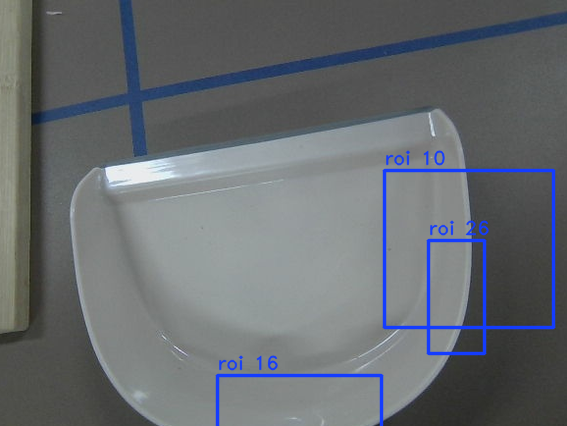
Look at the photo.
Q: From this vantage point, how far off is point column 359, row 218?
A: 11 inches.
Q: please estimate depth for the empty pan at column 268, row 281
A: 11 inches.
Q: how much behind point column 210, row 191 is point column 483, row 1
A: 3 inches.
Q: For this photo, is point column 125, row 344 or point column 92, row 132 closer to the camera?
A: Point column 125, row 344.
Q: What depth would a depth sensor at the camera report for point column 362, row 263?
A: 11 inches.
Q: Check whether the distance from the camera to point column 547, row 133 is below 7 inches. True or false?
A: False.
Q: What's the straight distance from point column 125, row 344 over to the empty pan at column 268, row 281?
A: 4 inches.
